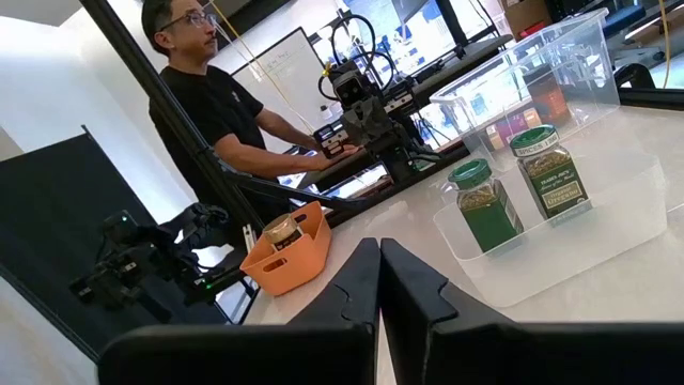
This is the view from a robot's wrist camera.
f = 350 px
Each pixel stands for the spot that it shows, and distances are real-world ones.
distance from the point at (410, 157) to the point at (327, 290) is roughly 74.6 cm
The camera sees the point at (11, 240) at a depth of 180.2 cm.
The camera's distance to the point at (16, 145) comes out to 241.7 cm.
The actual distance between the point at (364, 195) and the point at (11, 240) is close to 206.2 cm.
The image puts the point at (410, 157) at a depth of 79.8 cm.
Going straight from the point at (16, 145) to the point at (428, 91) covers 292.4 cm.
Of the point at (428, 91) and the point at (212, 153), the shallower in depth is the point at (212, 153).
